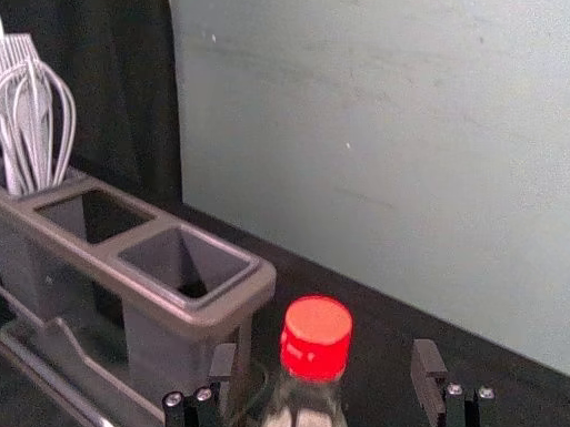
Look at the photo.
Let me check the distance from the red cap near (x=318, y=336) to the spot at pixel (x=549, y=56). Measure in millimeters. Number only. 577
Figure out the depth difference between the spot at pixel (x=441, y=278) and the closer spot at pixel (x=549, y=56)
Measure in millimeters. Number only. 217
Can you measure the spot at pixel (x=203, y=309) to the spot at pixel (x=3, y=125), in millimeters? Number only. 207
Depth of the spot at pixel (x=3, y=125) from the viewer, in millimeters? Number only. 296
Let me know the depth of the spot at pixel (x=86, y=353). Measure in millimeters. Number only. 352
